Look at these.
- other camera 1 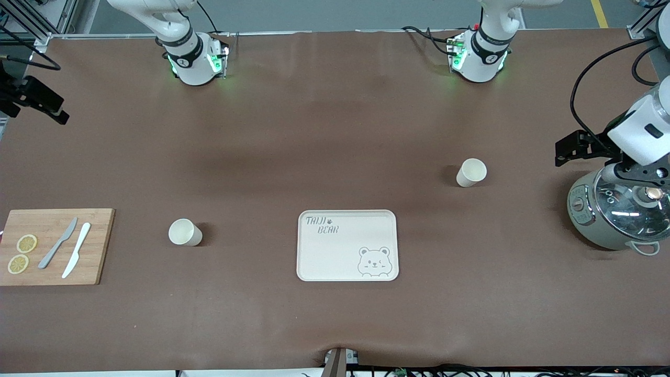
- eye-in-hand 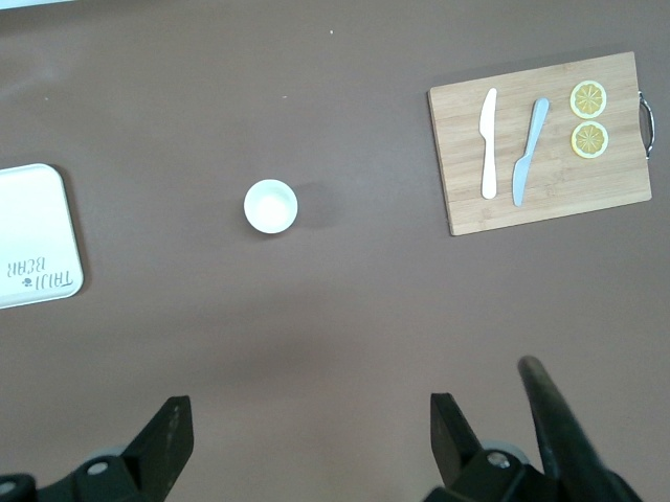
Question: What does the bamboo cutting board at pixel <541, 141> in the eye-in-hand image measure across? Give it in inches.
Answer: 12.9

